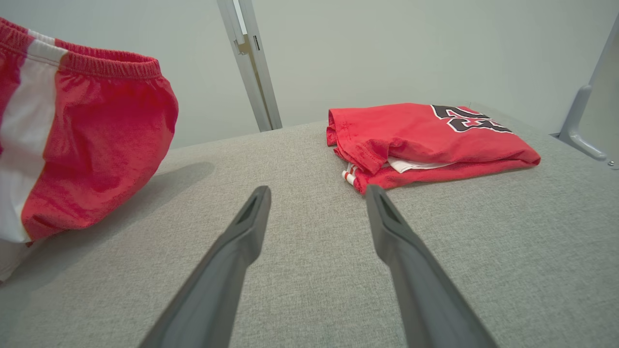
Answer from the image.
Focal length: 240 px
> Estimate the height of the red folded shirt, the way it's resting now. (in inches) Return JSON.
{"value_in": 1.9}
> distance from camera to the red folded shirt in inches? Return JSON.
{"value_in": 10.1}
